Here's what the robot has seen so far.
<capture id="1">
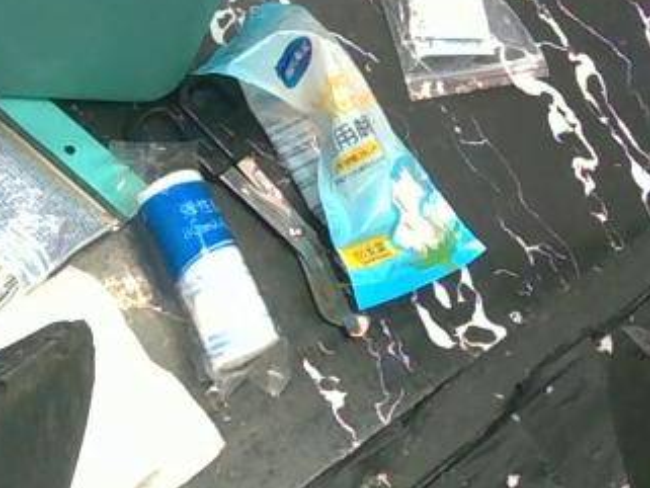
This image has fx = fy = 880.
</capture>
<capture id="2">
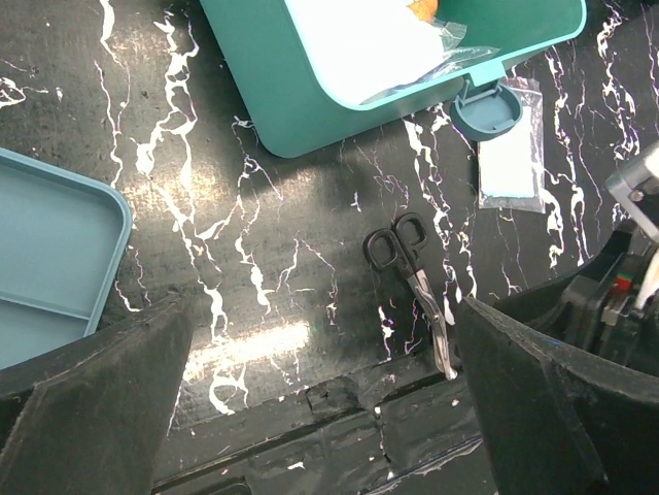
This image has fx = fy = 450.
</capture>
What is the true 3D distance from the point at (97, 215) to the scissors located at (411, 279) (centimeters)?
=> 24.1 centimeters
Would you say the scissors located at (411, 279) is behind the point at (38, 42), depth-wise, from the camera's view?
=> yep
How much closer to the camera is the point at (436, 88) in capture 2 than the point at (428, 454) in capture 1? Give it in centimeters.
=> 15.0 centimeters
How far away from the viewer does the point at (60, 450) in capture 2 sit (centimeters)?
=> 7.6 centimeters
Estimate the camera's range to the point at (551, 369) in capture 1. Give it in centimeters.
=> 44.2 centimeters
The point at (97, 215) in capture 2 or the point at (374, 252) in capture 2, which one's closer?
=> the point at (97, 215) in capture 2
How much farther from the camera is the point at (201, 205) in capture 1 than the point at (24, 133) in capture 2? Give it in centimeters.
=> 9.8 centimeters
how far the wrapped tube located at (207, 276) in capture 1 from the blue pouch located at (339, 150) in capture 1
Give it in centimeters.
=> 8.6 centimeters
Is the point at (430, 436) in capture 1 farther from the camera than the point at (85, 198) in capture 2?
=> yep
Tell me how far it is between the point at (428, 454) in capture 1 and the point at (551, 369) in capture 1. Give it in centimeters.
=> 8.5 centimeters
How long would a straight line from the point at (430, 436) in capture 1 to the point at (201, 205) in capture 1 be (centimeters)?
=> 15.0 centimeters
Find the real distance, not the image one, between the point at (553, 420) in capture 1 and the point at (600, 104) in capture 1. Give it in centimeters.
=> 19.8 centimeters
